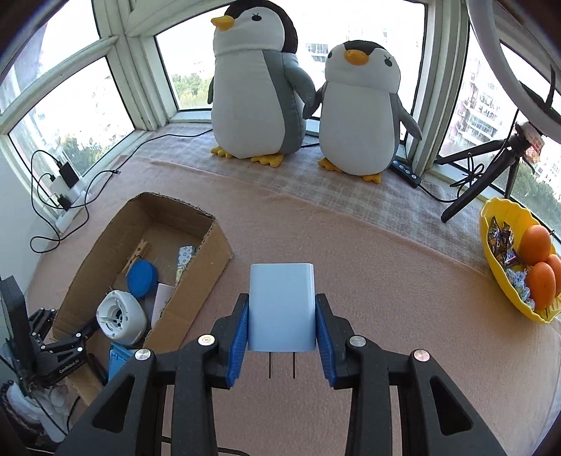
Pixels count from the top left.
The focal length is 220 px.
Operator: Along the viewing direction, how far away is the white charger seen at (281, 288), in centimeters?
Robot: About 10.9 cm
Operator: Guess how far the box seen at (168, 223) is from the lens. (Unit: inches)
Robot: About 11.3 in
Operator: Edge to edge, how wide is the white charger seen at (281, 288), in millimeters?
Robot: About 33 mm
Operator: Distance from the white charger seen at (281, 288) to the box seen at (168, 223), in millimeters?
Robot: About 249 mm
